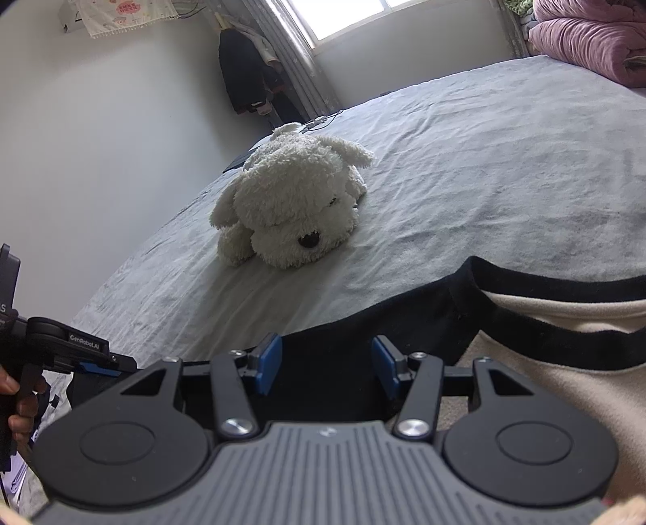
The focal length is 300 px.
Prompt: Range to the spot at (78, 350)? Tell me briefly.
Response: About 0.180 metres.

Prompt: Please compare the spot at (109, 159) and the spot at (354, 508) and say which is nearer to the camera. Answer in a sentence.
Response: That's the spot at (354, 508).

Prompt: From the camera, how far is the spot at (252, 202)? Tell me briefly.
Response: Approximately 0.280 metres.

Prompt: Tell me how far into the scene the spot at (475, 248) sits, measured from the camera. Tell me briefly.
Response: Somewhere near 0.201 metres.

